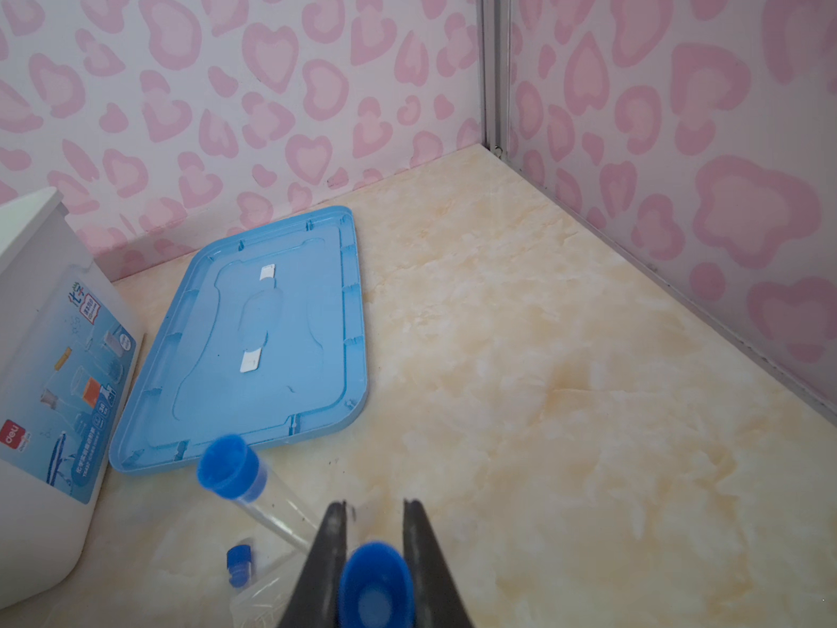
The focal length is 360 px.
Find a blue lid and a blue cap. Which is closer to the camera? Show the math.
Blue lid: pixel (255, 364), depth ≈ 36.1 cm
Blue cap: pixel (376, 585), depth ≈ 7.1 cm
Comparison: 7.1 < 36.1
Closer to the camera: blue cap
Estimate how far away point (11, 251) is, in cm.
27.8
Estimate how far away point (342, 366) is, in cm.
33.1
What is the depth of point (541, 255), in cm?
36.8
